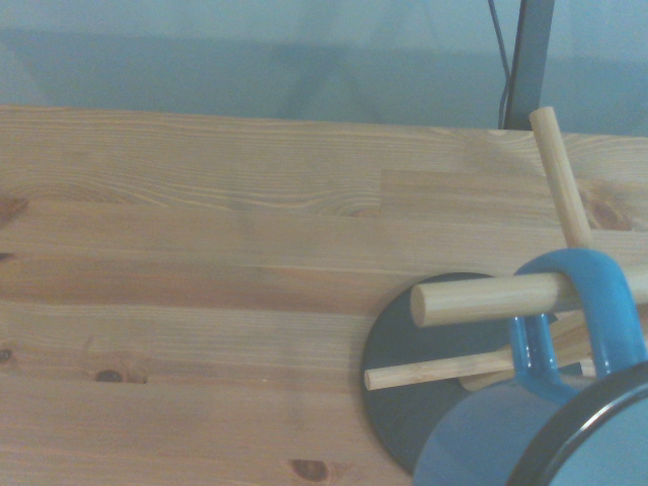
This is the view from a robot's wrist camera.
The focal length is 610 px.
Input: What's the difference between how far pixel (485, 80) is and how far pixel (194, 240) is from the camera?
Output: 16.4 inches
Input: Depth check: which is nearer the camera, pixel (151, 24) or pixel (517, 157)?
Output: pixel (517, 157)
Input: depth from camera for pixel (102, 171)
Output: 19.6 inches
Input: Give me the range from the camera to pixel (312, 132).
Output: 20.2 inches
